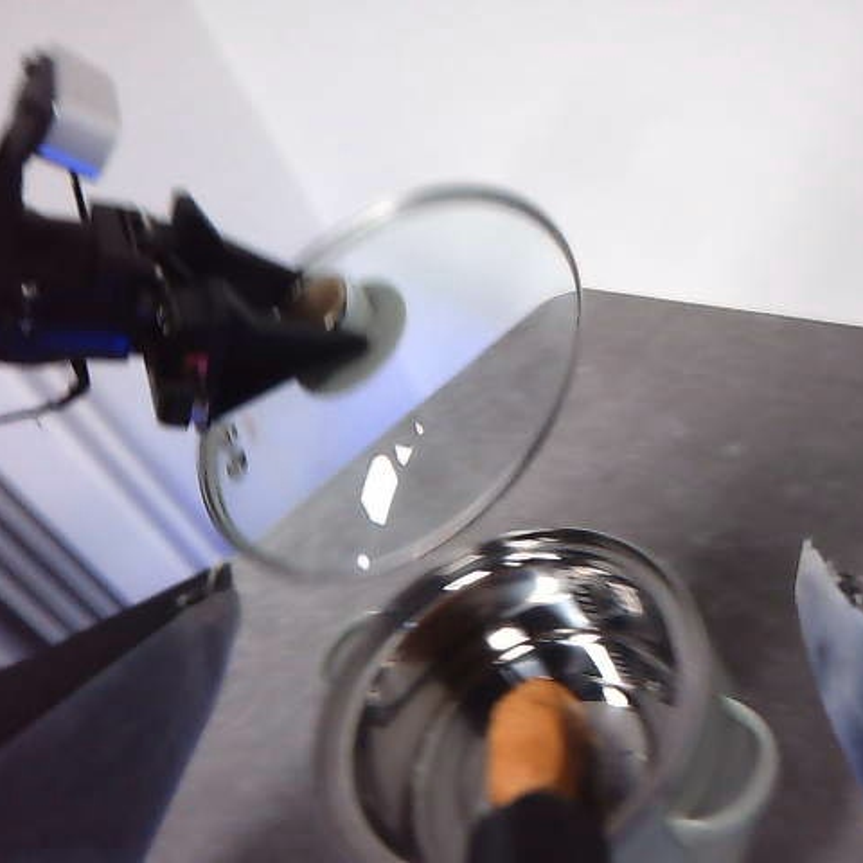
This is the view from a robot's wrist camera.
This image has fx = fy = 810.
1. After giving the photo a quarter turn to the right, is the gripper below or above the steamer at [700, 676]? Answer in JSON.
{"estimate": "above"}
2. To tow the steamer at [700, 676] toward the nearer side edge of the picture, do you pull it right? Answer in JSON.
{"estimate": "yes"}
